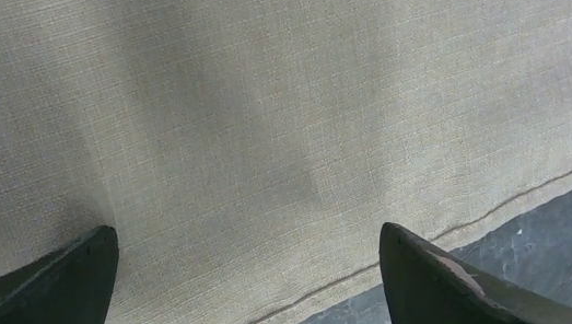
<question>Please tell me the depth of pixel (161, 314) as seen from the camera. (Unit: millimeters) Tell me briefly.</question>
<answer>The distance from the camera to pixel (161, 314) is 162 mm.</answer>
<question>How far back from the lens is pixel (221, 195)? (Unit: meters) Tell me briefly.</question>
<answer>Pixel (221, 195) lies at roughly 0.163 m from the camera.</answer>
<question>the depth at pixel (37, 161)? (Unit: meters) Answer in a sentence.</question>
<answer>The estimated depth of pixel (37, 161) from the camera is 0.135 m.</answer>
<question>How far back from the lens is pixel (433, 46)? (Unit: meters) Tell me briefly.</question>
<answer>Pixel (433, 46) lies at roughly 0.189 m from the camera.</answer>
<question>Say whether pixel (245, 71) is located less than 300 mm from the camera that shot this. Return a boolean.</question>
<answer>True</answer>
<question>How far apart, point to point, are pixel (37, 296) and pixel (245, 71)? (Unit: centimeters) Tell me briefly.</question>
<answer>distance from pixel (37, 296) to pixel (245, 71) is roughly 9.5 cm</answer>
